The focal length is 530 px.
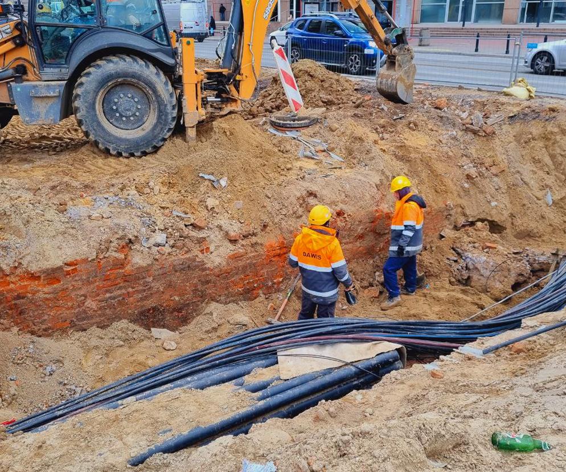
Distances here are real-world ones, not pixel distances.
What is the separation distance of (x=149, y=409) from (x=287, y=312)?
125 inches

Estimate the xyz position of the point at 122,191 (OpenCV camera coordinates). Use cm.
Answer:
(-209, -57, 689)

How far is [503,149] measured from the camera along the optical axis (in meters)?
9.46

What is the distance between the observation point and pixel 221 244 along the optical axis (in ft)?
22.2

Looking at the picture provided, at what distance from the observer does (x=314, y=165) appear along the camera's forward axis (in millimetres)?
8219

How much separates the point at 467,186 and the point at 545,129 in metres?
1.90

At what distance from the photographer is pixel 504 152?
945cm

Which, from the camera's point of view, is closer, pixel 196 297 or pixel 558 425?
pixel 558 425

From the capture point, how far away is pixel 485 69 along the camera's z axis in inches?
595

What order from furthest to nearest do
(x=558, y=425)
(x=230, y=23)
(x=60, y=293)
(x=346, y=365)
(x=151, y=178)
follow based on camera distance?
(x=230, y=23) > (x=151, y=178) > (x=60, y=293) > (x=346, y=365) > (x=558, y=425)

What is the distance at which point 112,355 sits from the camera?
19.4 feet

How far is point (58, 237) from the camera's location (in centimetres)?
599

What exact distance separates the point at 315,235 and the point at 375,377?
182 centimetres

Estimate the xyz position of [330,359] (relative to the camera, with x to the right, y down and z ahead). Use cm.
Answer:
(42, 108, 463)

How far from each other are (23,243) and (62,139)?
160 inches

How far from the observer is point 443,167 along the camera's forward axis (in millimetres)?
8898

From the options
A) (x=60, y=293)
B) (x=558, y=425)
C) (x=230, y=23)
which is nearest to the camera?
(x=558, y=425)

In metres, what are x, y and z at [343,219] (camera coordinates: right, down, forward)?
(0.86, -0.23, 7.53)

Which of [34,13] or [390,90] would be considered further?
[390,90]

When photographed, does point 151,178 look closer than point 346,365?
No

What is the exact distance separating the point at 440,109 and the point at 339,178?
344cm

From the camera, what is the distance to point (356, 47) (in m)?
14.8

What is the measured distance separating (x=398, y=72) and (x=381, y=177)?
262cm
